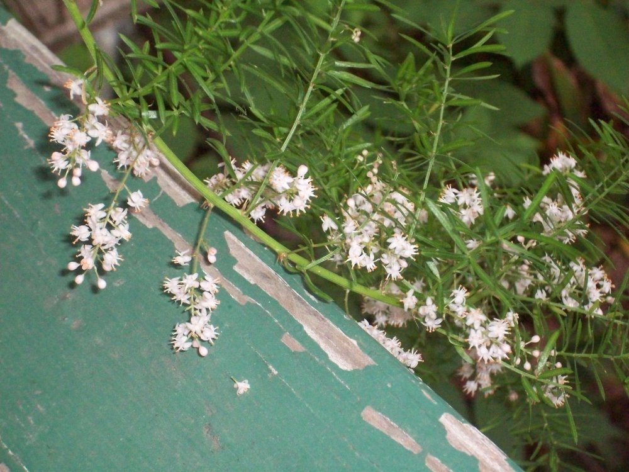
Q: Camera distance of the green plant stem at (200, 240)?
A: 27.8 cm
B: 72.7 cm
C: 117.5 cm
D: 45.0 cm
A: D: 45.0 cm
